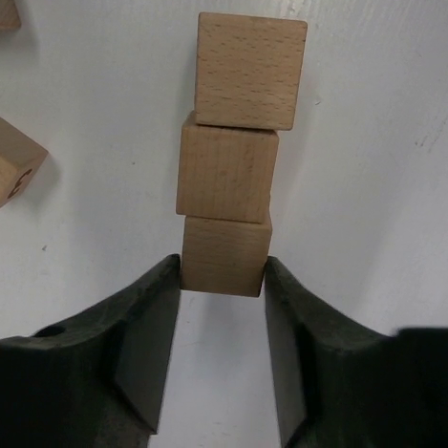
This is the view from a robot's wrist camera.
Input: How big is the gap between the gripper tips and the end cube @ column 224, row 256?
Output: 0.019 m
